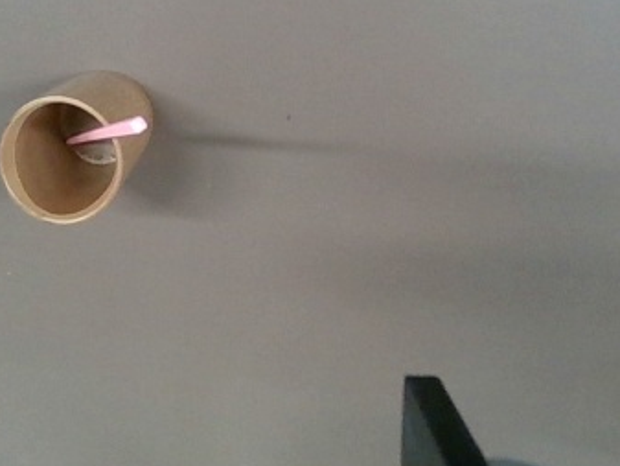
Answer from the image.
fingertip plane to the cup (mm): 335
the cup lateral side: left
